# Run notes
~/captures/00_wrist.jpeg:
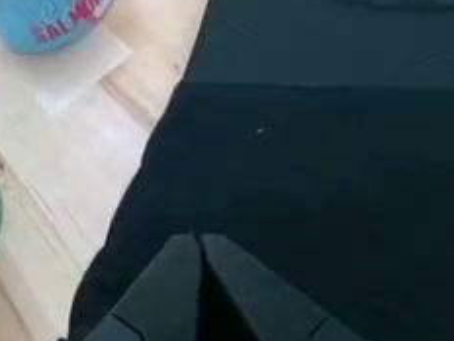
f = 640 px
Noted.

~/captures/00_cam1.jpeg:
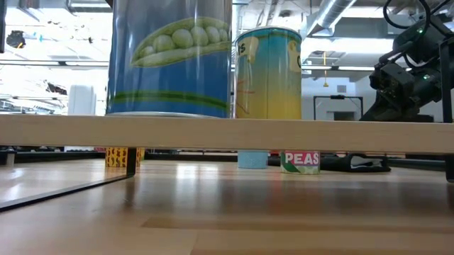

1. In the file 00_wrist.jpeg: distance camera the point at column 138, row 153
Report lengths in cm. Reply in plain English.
The depth is 23.7 cm.
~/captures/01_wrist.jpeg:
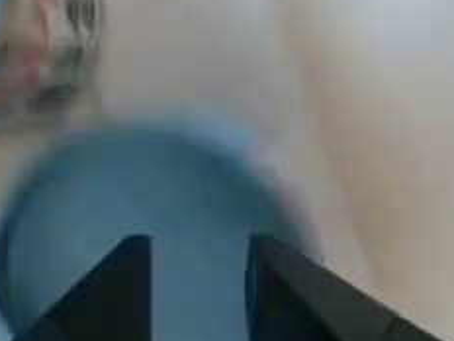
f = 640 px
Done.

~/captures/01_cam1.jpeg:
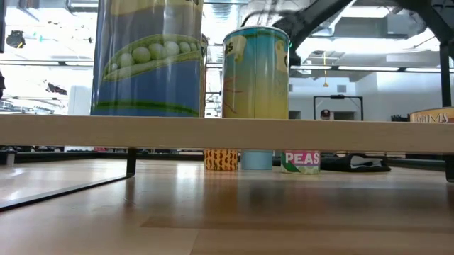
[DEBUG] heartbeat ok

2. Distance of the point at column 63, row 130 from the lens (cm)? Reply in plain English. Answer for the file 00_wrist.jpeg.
Its depth is about 25.4 cm.
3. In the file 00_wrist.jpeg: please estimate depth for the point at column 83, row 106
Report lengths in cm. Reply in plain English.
Looks like 25.7 cm.
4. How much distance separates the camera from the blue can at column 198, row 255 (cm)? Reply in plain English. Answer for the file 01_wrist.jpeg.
Its depth is about 14.9 cm.
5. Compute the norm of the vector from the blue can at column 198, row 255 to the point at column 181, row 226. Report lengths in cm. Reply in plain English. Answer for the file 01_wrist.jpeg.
About 0.8 cm apart.
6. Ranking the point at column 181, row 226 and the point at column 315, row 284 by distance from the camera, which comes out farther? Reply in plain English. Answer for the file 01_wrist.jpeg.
The point at column 181, row 226, it's more distant.
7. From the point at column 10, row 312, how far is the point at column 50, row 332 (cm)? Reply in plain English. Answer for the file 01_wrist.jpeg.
Somewhere around 9.3 cm.
